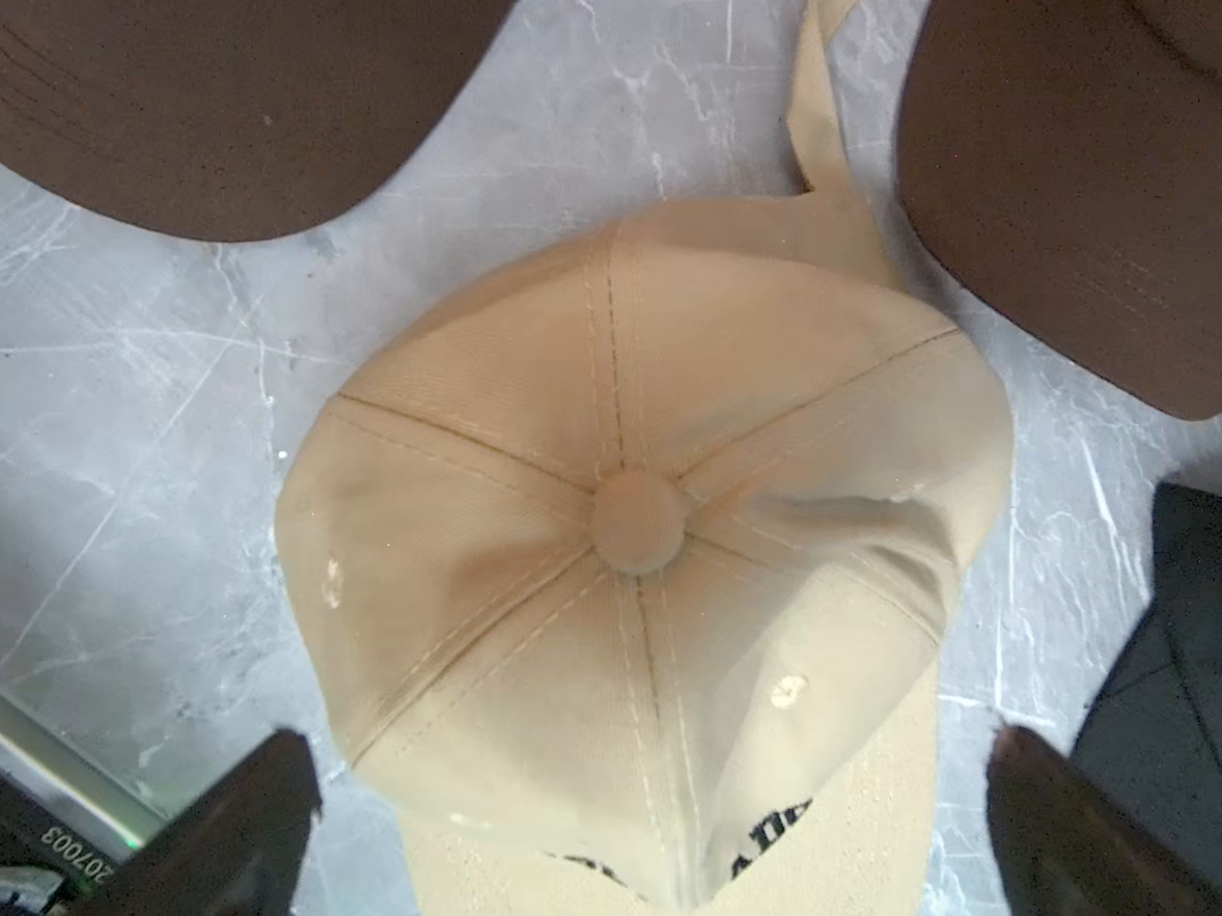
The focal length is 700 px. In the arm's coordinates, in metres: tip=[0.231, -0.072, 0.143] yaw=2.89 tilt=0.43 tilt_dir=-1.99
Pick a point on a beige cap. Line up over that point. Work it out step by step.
Beige cap: at (639, 507)
Going straight down, the gripper lands at: (647, 692)
Gap right in the picture ≈ 0.000 m
Gap up in the picture ≈ 0.029 m
Picture right, in the arm's axes = (cos(yaw), sin(yaw)) = (cos(2.89), sin(2.89)) = (-0.969, 0.249)
Picture up, in the arm's axes = (-sin(yaw), cos(yaw)) = (-0.249, -0.969)
Move = gap right × picture right + gap up × picture up = 0.000 × (-0.969, 0.249) + 0.029 × (-0.249, -0.969) = (-0.007, -0.028) m
Target = tip + move = (0.231, -0.072) + (-0.007, -0.028) = (0.224, -0.100) m
Length of the move = √((-0.007)² + (-0.028)²) = 0.029 m
Lined up before moving (within 0.02 m)? 0.029 ≥ 0.02, so no
